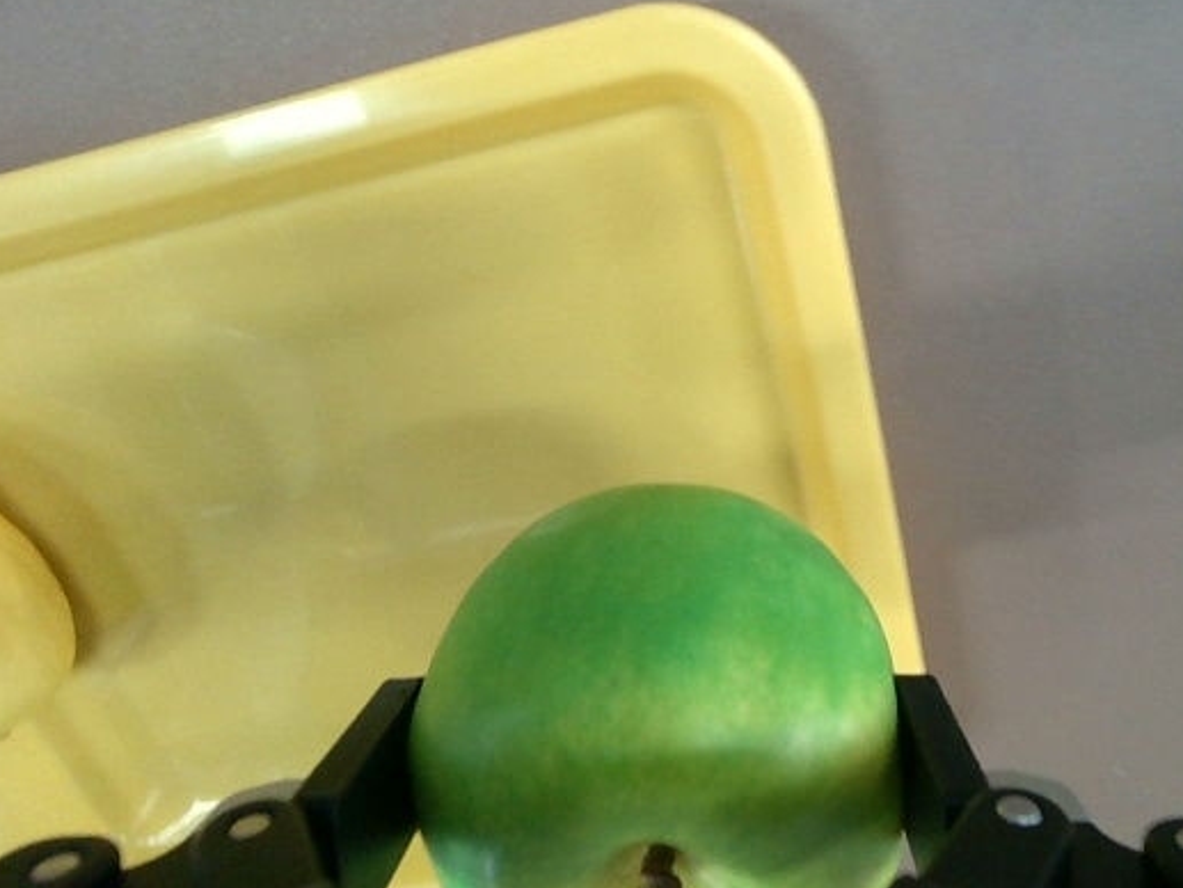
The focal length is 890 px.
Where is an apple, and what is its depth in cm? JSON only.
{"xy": [655, 731], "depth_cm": 11.5}
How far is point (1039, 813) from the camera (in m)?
0.106
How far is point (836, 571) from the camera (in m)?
0.144
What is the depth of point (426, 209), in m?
0.234
